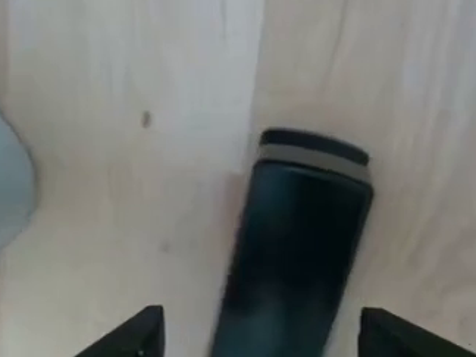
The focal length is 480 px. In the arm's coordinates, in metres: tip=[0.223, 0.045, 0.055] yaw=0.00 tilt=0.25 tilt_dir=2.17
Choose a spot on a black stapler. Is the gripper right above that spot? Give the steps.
Black stapler: pixel (279, 300)
Spot straight below the gripper: (264, 284)
Offset right in the picture ~ 0.005 m
Offset up in the picture ~ -0.005 m
Picture right, in the arm's axes = (cos(yaw), sin(yaw)) = (cos(0.00), sin(0.00)) = (1.000, 0.000)
Picture up, in the arm's axes = (-sin(yaw), cos(yaw)) = (0.000, 1.000)
Move = offset right * picture right + offset up * picture up = 0.005 * (1.000, 0.000) + (-0.005) * (0.000, 1.000) = (0.005, -0.005) m
New position = tip + move = (0.223, 0.045) + (0.005, -0.005) = (0.228, 0.040) m
Distance to move = sqrt(0.005**2 + (-0.005)**2) = 0.007 m
Lined up (within 0.02 m)? 0.007 < 0.02, so yes
